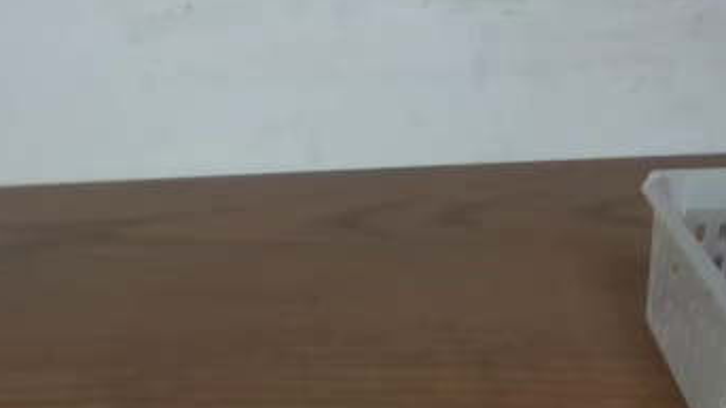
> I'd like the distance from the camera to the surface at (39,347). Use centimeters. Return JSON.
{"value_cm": 41.5}
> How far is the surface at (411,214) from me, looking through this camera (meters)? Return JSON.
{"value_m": 0.537}
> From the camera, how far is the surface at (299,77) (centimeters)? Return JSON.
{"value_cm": 58.0}
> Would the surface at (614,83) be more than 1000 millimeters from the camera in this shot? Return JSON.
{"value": false}
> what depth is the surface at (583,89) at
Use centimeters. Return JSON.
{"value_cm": 57.4}
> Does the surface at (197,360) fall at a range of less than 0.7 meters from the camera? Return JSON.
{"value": true}
